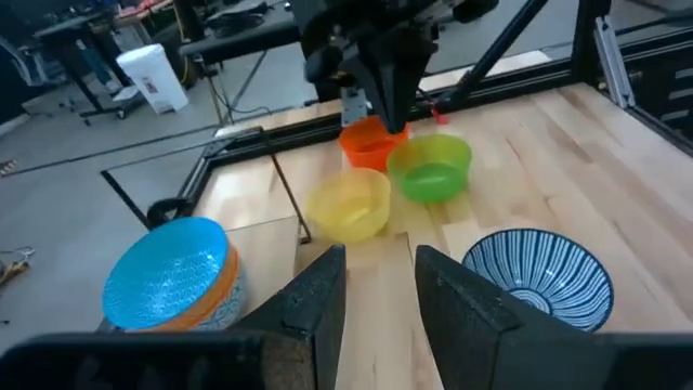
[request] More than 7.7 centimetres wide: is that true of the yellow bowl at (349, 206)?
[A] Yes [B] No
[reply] A
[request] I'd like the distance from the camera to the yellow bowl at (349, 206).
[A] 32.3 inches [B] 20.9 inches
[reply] B
